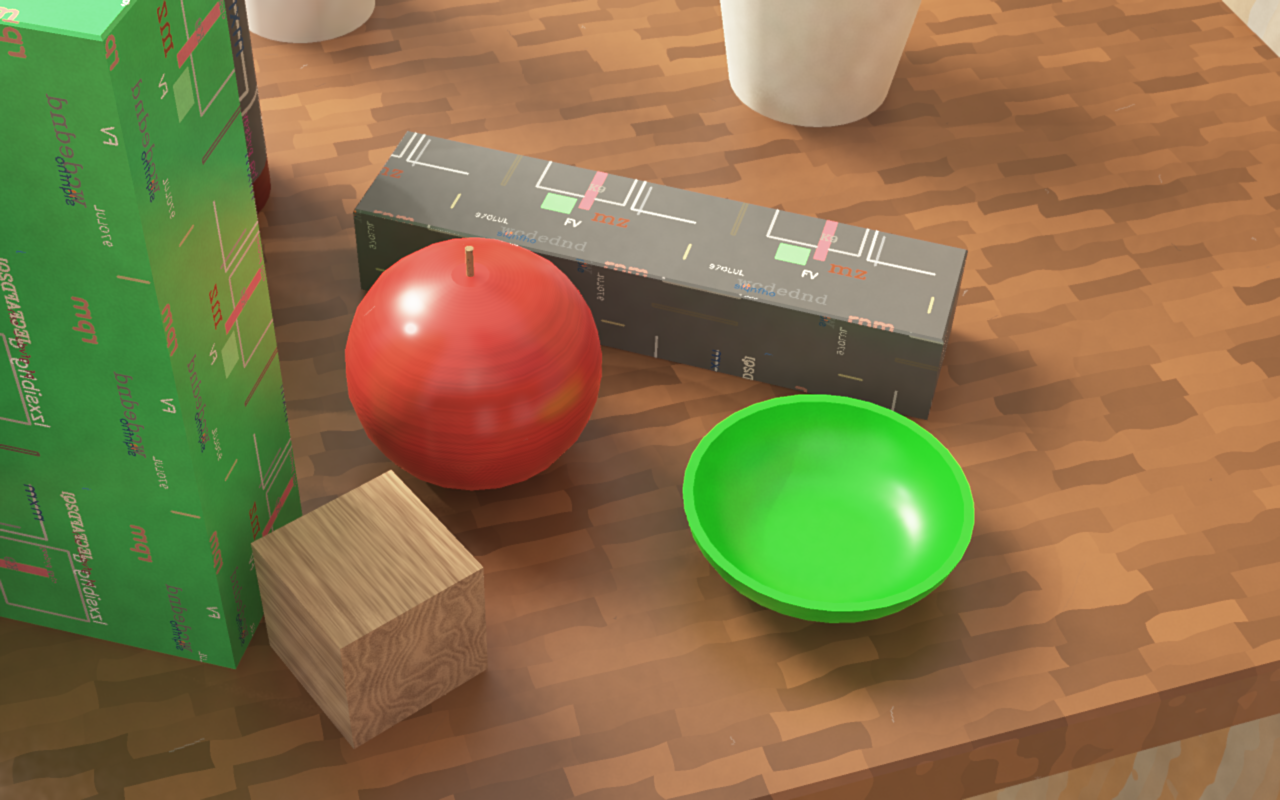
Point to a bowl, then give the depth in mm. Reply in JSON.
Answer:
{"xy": [827, 507], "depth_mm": 563}

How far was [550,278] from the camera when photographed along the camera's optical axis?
54.0 cm

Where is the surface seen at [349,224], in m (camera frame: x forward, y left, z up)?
(0.662, 0.109, 0.066)

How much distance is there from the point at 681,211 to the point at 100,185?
0.26 m

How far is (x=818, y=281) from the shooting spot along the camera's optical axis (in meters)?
0.59

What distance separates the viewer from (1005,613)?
540mm

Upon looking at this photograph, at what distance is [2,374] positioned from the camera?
446 mm

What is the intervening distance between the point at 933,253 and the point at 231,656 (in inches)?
10.55

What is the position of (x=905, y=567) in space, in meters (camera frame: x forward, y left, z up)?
(0.544, -0.082, -0.052)

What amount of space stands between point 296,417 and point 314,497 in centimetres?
3.7

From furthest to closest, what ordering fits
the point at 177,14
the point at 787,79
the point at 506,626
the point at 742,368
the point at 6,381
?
the point at 787,79 → the point at 742,368 → the point at 506,626 → the point at 6,381 → the point at 177,14

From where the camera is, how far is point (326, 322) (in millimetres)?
623

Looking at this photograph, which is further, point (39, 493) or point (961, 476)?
point (961, 476)

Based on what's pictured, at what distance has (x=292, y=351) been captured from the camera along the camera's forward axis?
0.61 m

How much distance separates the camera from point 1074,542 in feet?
1.84

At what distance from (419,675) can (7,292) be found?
155 mm

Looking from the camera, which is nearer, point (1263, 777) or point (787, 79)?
point (787, 79)

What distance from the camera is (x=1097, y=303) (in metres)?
0.64
